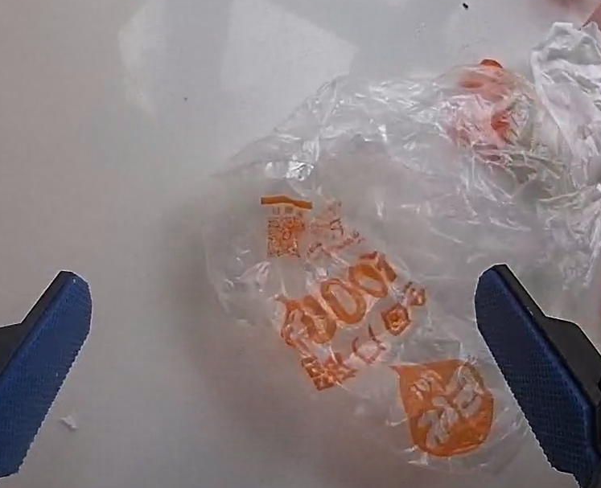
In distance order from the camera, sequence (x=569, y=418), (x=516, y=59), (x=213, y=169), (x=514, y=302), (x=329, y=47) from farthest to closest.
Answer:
(x=516, y=59)
(x=329, y=47)
(x=213, y=169)
(x=514, y=302)
(x=569, y=418)

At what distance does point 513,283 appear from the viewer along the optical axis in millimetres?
104

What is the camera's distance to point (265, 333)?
0.183 m

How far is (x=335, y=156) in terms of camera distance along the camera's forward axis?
0.550ft

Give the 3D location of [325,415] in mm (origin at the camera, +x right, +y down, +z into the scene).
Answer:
(10, 65, 180)

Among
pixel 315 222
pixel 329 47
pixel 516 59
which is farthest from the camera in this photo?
pixel 516 59

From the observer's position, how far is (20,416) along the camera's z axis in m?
0.078

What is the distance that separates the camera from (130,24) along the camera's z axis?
200 millimetres

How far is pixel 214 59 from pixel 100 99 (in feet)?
0.176

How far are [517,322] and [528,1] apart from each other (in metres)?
0.258

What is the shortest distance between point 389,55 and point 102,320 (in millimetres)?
177

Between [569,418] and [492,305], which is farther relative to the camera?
[492,305]

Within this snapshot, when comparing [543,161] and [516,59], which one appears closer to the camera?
[543,161]

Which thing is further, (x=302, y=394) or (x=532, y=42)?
(x=532, y=42)

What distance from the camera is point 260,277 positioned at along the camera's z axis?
0.159 m

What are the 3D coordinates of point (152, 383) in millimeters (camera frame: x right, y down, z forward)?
(-52, 52, 169)

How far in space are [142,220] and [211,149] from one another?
0.041 meters

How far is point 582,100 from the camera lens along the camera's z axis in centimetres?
20.9

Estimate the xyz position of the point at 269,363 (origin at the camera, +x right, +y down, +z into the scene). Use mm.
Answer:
(-11, 45, 180)

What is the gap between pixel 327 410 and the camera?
0.592 ft

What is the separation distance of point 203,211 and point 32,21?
124 millimetres

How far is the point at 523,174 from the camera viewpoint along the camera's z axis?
17.3cm

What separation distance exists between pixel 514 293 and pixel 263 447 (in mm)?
112
